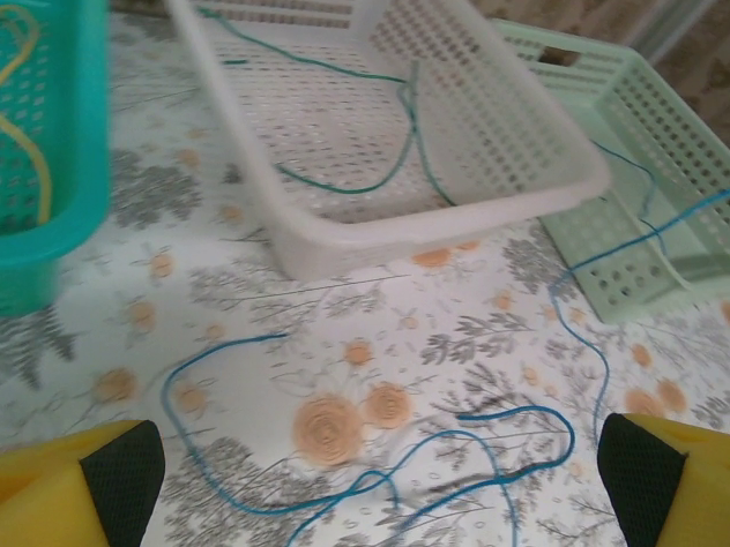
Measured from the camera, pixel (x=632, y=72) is 57.5 cm away.
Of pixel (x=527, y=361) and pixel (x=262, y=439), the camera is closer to pixel (x=262, y=439).
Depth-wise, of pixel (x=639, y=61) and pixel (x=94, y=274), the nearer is pixel (x=94, y=274).
